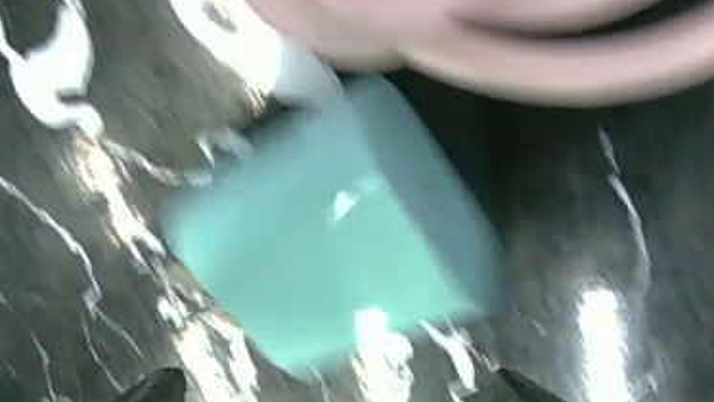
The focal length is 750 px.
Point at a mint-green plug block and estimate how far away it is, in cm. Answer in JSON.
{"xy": [347, 215], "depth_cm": 12.0}
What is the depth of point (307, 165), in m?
0.12
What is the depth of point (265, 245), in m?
0.13
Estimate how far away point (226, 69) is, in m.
0.14
